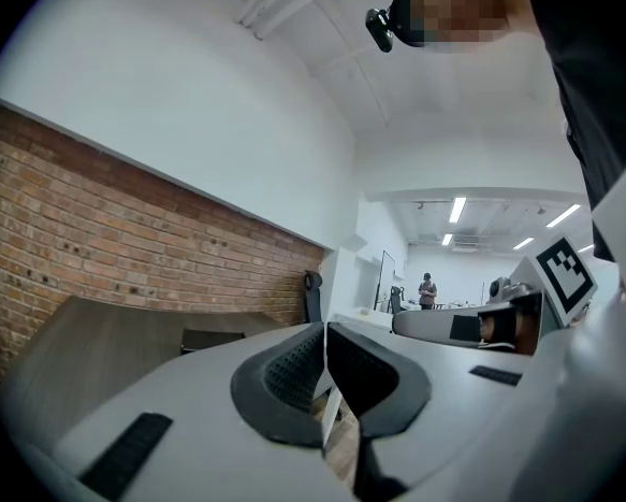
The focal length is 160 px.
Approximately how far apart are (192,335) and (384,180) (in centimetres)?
197.7

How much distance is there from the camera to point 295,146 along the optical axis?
1151 mm

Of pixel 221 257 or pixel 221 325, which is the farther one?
pixel 221 257

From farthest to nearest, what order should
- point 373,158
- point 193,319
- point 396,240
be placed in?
1. point 396,240
2. point 373,158
3. point 193,319

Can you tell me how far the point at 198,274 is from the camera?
846 mm

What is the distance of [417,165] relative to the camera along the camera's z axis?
54.69 inches

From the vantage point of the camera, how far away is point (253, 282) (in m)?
1.144

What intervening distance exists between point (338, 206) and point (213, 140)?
1.285m

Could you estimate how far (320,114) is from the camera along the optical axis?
1.326 meters

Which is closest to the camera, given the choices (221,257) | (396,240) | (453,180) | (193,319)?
(193,319)

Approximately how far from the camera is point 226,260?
97.7cm

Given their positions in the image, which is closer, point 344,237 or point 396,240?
point 344,237

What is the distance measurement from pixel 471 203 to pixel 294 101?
381.8 cm

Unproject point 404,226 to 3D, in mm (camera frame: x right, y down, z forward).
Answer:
(2678, -716, 4307)

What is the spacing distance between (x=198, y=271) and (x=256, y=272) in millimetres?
401

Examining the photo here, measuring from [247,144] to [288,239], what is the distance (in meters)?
0.778

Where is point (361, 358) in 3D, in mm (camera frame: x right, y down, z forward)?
(24, 56, 74)

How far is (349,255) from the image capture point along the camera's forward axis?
71.35 inches

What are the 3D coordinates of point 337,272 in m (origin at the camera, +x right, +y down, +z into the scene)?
(0.254, 0.224, 1.654)

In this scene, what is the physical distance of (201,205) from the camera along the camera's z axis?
0.827m

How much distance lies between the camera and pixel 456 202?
7.149ft

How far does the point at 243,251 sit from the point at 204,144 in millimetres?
686

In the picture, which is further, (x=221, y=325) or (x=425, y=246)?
(x=425, y=246)
